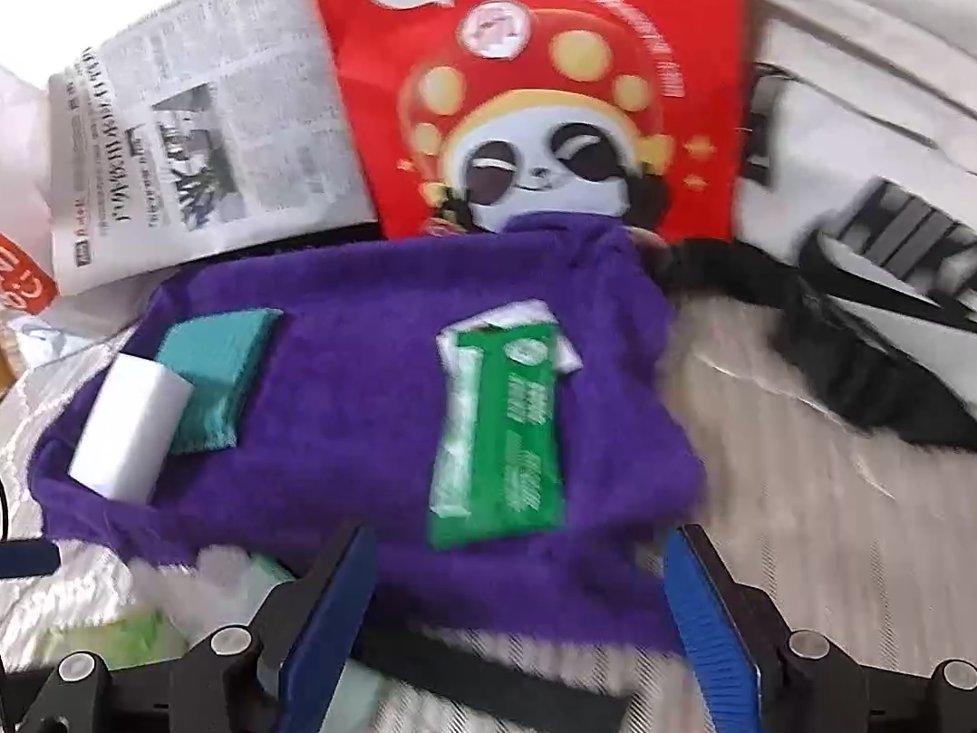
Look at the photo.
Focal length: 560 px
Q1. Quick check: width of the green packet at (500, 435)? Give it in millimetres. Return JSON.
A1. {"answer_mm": 52}

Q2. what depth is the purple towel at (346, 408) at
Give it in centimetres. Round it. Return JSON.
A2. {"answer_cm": 29}

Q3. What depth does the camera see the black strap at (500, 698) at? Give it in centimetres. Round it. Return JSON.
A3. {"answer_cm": 18}

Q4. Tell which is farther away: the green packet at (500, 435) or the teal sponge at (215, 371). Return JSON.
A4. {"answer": "teal sponge"}

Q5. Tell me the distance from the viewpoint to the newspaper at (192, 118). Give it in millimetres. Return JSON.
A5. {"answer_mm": 303}

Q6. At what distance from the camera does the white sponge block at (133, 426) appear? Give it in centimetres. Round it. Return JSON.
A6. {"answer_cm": 24}

